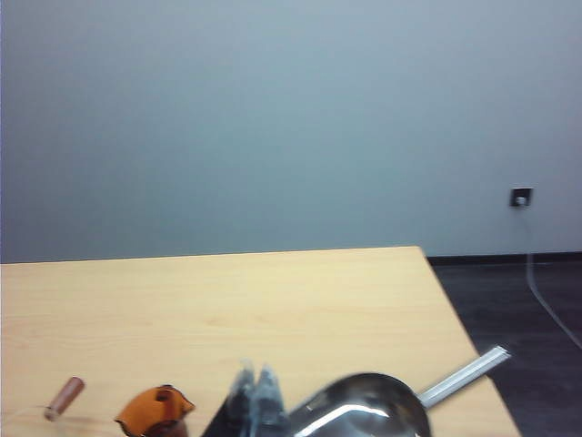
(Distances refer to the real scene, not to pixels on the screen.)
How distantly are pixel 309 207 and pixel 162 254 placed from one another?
783 millimetres

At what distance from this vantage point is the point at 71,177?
189.1 centimetres

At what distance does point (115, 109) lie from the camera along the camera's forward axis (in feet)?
5.77

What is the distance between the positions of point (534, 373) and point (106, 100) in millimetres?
1942

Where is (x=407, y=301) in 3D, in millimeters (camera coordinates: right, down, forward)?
(166, 126, 616)

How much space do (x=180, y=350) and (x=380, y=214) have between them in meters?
1.57

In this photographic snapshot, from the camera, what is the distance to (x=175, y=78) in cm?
170.0

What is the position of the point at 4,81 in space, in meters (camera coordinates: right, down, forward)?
(-1.205, -0.559, 1.704)

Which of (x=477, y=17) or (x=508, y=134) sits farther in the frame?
(x=508, y=134)

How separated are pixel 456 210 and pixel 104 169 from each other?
1.65m

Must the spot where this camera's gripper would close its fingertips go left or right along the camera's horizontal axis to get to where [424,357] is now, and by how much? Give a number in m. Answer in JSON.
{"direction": "right", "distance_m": 0.168}

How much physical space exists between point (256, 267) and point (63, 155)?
1.52 meters

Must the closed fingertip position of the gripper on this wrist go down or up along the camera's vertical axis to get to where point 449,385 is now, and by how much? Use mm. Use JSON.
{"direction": "down", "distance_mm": 123}

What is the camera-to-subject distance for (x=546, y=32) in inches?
64.95

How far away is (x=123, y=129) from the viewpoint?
70.64 inches

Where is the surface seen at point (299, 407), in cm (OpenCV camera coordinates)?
(0.3, 19.0, 41.6)

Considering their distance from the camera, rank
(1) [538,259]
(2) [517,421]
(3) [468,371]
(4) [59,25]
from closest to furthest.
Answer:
(3) [468,371], (2) [517,421], (4) [59,25], (1) [538,259]

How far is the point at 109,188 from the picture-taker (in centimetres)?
191.5

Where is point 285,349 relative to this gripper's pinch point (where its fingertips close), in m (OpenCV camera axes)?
(-0.004, 0.134, 0.443)

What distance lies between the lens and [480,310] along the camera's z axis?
1762 mm

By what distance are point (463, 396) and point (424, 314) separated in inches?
5.61

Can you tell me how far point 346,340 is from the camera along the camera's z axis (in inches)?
21.62

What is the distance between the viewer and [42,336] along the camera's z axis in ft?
1.93

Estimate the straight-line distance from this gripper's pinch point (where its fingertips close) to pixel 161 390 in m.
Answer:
0.37

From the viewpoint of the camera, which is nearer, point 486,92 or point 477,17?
point 477,17

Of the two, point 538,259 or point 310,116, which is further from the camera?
point 538,259

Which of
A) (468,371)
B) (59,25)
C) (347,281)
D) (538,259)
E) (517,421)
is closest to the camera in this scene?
(468,371)
